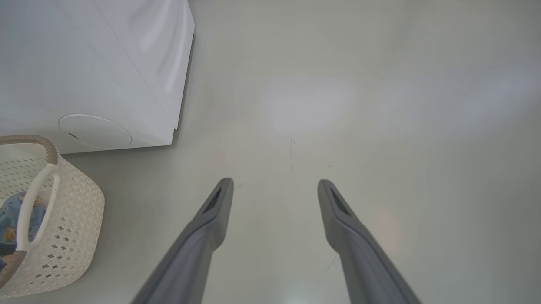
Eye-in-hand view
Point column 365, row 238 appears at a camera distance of 2.9 inches.
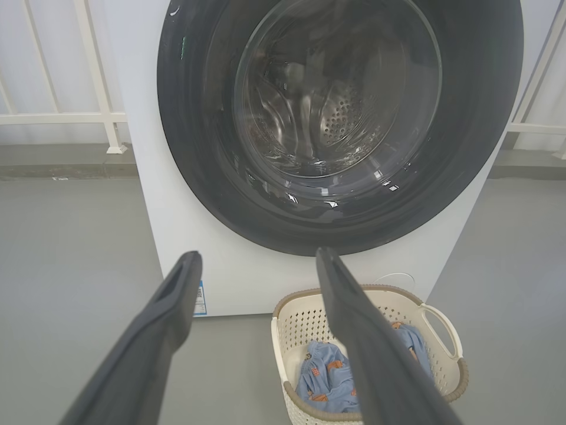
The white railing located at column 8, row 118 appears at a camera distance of 38.4 inches.
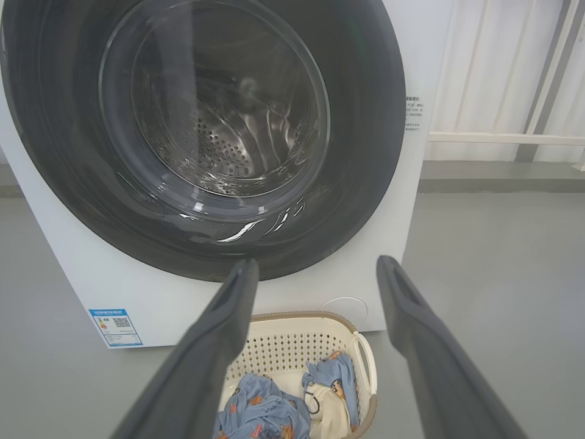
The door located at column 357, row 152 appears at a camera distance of 15.5 inches.
